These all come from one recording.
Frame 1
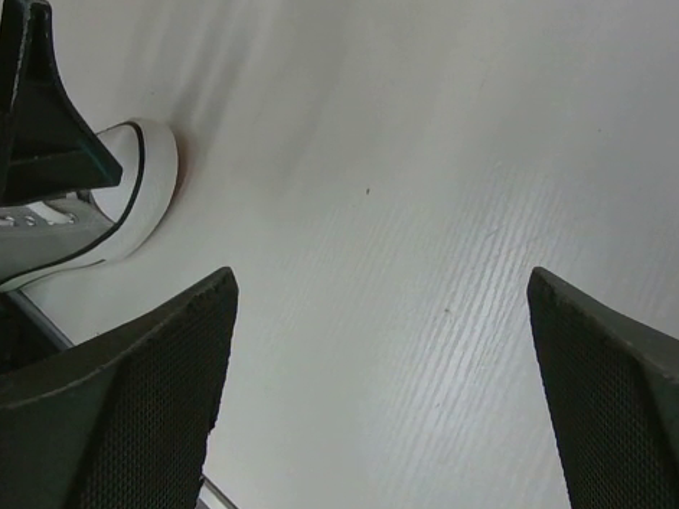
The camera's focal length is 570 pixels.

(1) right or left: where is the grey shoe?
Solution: left
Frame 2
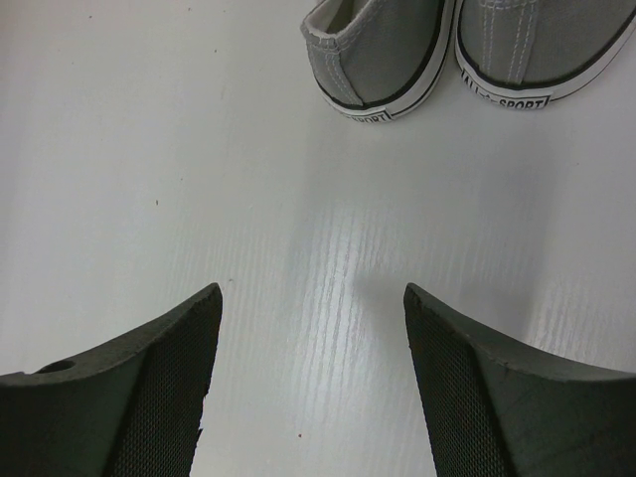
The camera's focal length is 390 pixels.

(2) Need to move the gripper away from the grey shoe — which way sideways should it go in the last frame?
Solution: left
